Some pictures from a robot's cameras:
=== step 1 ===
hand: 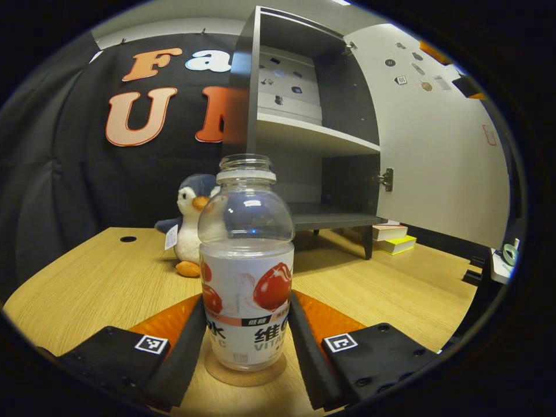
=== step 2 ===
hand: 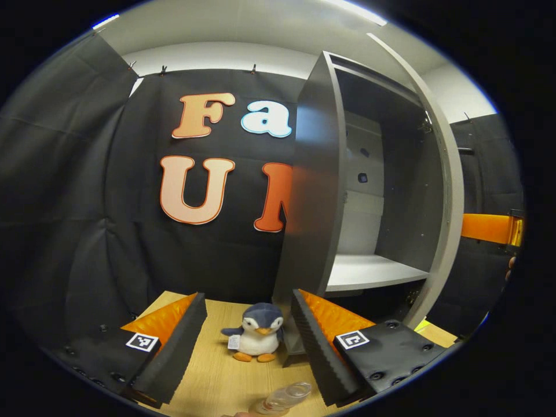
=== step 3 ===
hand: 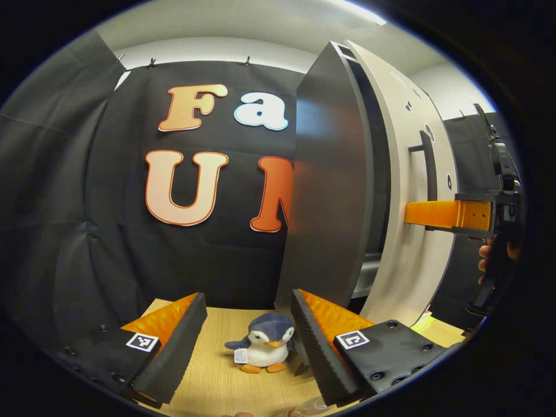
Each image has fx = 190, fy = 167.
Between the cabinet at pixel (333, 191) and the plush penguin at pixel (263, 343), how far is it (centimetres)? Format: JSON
{"estimate_cm": 36.3}
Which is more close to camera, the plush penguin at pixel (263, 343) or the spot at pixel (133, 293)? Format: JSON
{"estimate": "plush penguin at pixel (263, 343)"}
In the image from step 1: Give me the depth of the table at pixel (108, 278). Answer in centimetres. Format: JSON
{"estimate_cm": 22.5}
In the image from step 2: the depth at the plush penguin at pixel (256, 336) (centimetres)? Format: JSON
{"estimate_cm": 35.1}
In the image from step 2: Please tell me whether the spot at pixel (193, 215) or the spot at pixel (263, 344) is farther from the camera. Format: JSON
{"estimate": "spot at pixel (193, 215)"}
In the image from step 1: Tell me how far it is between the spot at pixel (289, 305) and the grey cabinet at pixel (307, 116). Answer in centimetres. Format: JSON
{"estimate_cm": 69.5}
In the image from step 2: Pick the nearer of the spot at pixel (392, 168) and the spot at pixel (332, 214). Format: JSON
{"estimate": "spot at pixel (332, 214)"}
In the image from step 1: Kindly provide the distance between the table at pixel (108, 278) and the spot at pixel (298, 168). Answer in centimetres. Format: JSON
{"estimate_cm": 63.5}
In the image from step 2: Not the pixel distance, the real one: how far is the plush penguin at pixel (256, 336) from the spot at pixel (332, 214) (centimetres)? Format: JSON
{"estimate_cm": 36.5}
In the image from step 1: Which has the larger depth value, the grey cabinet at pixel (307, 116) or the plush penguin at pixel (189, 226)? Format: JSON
{"estimate": "grey cabinet"}
